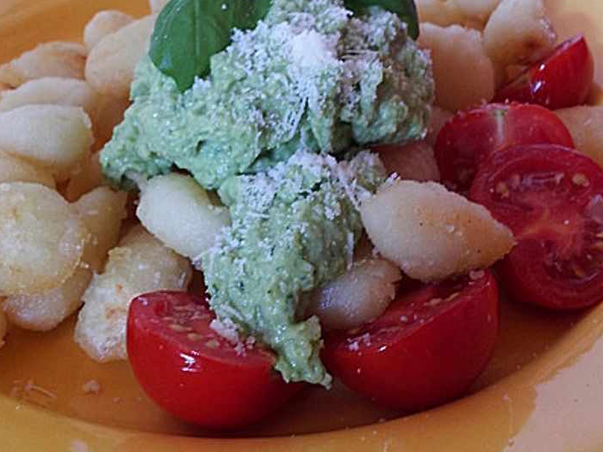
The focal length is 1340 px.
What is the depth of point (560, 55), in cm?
33.3
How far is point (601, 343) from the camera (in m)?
0.27
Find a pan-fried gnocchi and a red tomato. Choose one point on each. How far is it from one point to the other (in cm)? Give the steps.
Pan-fried gnocchi: pixel (433, 230), depth ~ 27.1 cm
Red tomato: pixel (420, 343), depth ~ 26.0 cm
Difference across the image ~ 2.2 cm
Depth difference = 27.1 - 26.0 = 1.1 cm
Straight-line distance = sqrt(difference across the image**2 + depth difference**2) = sqrt(2.2**2 + 1.1**2) = 2.5 cm
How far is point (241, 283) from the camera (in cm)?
27.3
